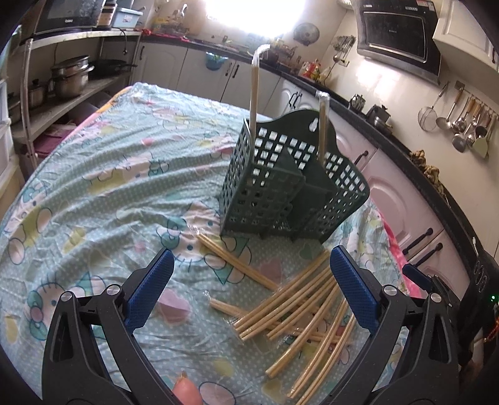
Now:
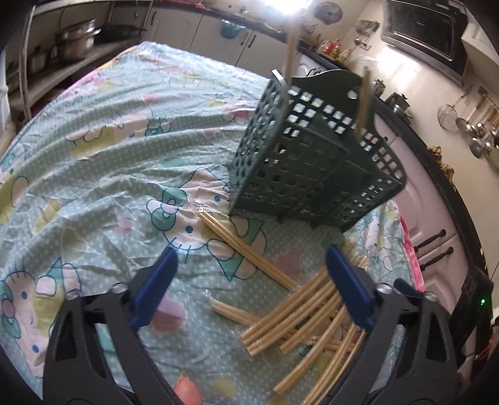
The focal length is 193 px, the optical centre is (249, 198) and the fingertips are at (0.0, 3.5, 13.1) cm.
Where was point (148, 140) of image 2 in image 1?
[152, 180]
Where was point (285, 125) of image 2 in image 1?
[252, 165]
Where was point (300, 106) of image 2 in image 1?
[269, 144]
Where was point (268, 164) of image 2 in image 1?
[245, 194]
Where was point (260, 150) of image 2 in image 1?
[237, 184]
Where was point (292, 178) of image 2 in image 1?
[265, 203]
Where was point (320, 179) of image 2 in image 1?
[287, 201]
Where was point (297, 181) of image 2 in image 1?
[269, 205]
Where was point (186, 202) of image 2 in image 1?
[186, 227]
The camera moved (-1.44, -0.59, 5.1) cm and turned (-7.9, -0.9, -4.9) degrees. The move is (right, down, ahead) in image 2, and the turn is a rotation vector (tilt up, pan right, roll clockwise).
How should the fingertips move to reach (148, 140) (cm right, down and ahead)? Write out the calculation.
In image 1: (152, 180)
Lens distortion: too large to triangulate
Depth by eye ≈ 17.9 cm
Right of the camera ≈ -10.8 cm
Down from the camera ≈ -6.2 cm
Offset = (right, down, depth) - fingertips = (-10.8, -6.2, 17.9) - (0.0, 3.5, 13.1) = (-10.8, -9.7, 4.8) cm
Between the fingers? no
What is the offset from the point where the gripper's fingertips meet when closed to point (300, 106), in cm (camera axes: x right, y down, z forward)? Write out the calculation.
In image 1: (269, 144)
Lens distortion: too large to triangulate
Depth by eye ≈ 17.5 cm
Right of the camera ≈ 5.2 cm
Down from the camera ≈ -9.4 cm
Offset = (right, down, depth) - fingertips = (5.2, -9.4, 17.5) - (0.0, 3.5, 13.1) = (5.2, -12.9, 4.4) cm
Between the fingers? no
